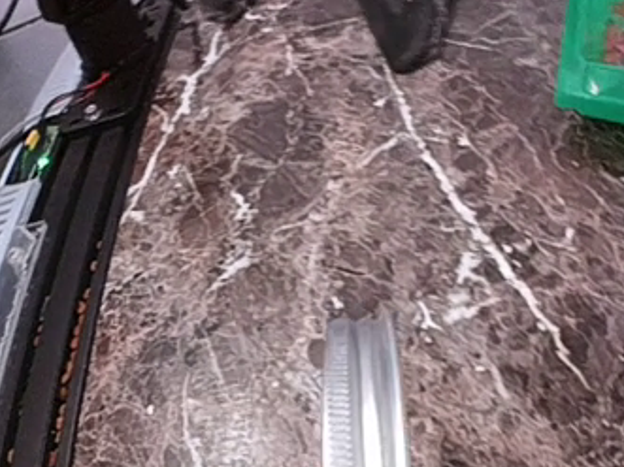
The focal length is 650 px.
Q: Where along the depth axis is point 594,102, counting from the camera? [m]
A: 0.328
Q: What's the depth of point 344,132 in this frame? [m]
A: 0.406
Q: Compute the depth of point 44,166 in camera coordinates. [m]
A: 0.471
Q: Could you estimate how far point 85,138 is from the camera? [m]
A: 0.485
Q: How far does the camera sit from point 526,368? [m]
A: 0.265
